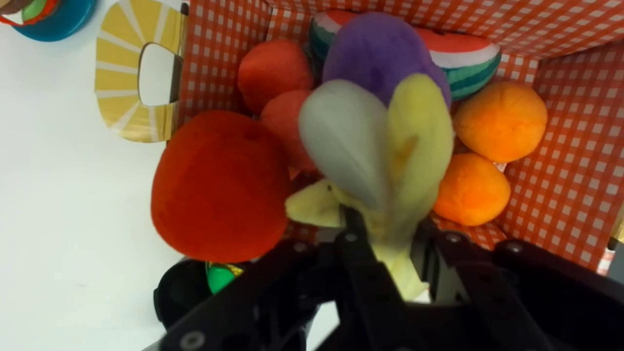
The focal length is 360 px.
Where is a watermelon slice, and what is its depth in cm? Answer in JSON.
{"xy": [468, 59], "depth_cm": 22.9}
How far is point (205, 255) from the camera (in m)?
0.18
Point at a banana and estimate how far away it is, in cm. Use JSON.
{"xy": [348, 138], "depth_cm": 14.3}
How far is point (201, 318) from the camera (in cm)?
8.9
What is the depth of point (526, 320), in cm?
7.9
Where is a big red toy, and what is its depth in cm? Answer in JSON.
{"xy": [219, 189], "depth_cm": 16.2}
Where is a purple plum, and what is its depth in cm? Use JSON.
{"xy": [384, 49], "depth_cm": 17.7}
